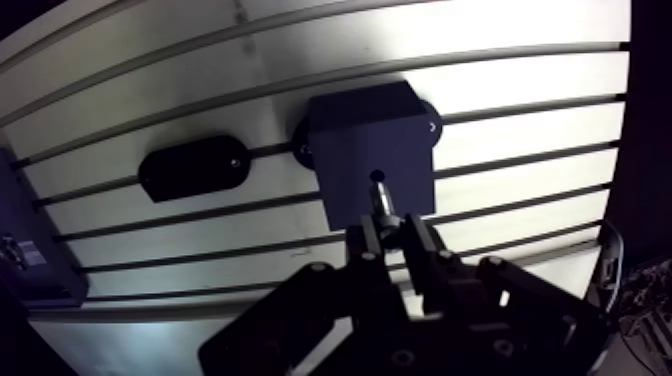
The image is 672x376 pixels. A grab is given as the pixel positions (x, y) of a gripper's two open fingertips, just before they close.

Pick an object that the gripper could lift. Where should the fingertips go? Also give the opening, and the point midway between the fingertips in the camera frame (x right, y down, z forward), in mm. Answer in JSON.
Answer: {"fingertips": [[166, 131], [193, 204]], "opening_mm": 73, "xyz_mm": [-120, -19, 312]}

